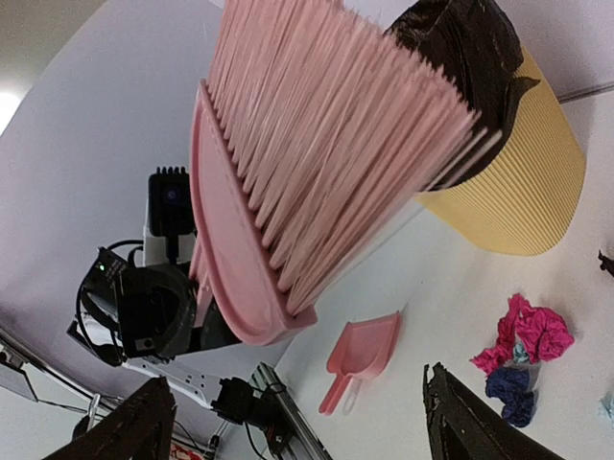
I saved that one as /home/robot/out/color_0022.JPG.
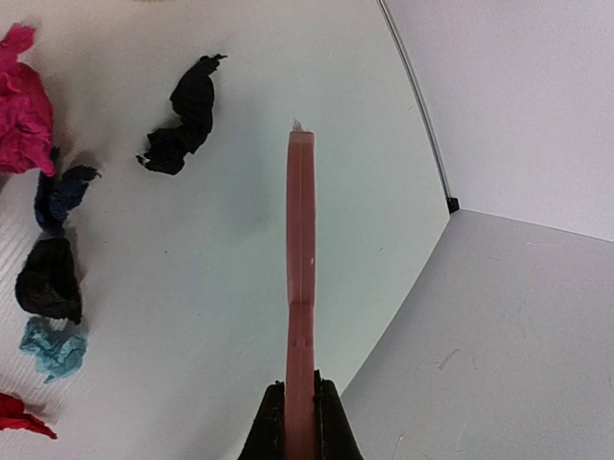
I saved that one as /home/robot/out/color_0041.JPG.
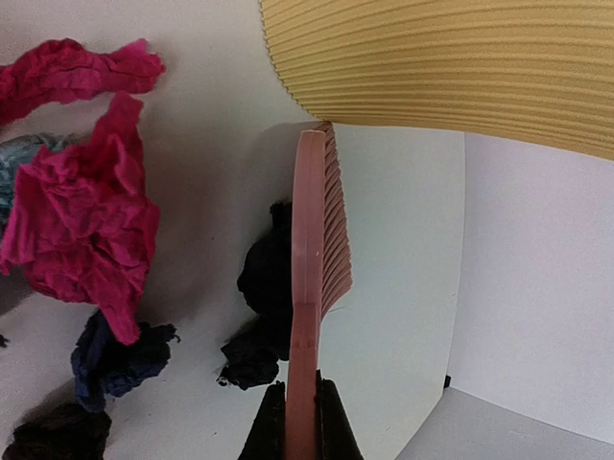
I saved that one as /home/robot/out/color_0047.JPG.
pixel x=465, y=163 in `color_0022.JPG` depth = 0.285m.
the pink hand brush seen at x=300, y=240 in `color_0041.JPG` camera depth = 0.118m.
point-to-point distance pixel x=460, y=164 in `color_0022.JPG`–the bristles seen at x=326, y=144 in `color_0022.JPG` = 0.271m.
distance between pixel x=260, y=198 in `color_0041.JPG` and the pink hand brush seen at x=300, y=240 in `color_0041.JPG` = 0.188m.
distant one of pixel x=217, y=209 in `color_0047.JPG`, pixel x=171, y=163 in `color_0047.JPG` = Pixel x=217, y=209 in `color_0047.JPG`.
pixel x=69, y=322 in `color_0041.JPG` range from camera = 0.199m.
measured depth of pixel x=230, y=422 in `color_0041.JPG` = 0.325m.
